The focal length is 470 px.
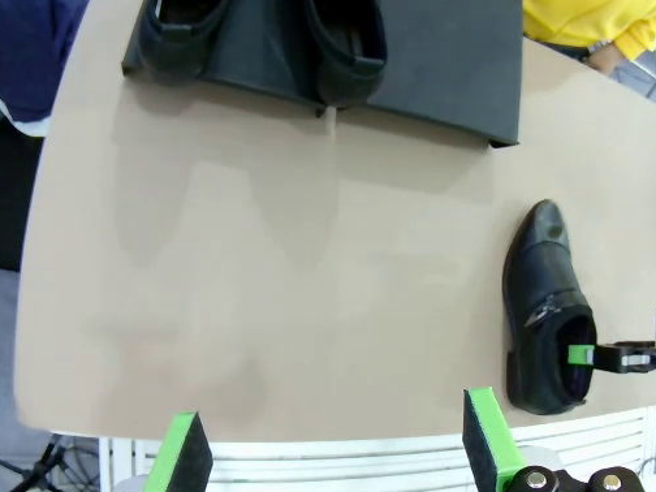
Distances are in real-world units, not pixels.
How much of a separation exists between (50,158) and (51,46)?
0.515m

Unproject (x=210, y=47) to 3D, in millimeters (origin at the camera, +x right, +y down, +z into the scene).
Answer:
(-106, -181, 395)

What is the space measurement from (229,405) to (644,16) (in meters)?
0.939

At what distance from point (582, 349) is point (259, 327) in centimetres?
36.0

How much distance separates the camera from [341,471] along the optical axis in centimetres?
59.5

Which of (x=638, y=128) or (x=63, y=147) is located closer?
(x=63, y=147)

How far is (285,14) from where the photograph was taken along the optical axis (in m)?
0.452

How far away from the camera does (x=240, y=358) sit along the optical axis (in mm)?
453

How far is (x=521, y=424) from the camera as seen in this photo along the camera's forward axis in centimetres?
54.1

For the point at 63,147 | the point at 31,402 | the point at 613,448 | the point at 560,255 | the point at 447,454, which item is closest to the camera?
the point at 31,402

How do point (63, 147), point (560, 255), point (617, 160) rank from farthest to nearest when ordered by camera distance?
1. point (617, 160)
2. point (560, 255)
3. point (63, 147)

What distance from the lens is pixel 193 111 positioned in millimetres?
487

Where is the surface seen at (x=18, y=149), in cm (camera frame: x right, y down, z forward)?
(-67.5, -22.4, 86.7)

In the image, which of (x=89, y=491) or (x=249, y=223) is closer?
(x=249, y=223)

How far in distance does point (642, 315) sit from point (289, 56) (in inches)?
26.04

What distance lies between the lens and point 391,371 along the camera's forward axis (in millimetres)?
499

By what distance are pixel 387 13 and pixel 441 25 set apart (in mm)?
70

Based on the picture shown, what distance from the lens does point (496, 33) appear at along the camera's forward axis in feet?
1.728

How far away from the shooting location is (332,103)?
449mm

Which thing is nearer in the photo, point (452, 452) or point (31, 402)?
point (31, 402)

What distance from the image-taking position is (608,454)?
2.437 feet

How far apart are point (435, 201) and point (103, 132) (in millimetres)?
387

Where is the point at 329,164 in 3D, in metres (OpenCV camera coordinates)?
(0.002, -0.091, 0.524)
